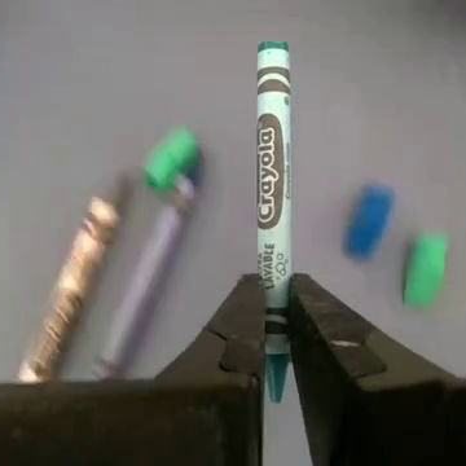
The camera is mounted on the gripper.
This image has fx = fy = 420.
Can u tell how long the teal crayon at (271,181) is
9.0 centimeters
How far is the teal crayon at (271,181) from me, looking through this camera?
10.5 centimeters
Compute the norm of the vector from the teal crayon at (271,181) to the grey-brown crayon at (71,297).
8.1 centimeters
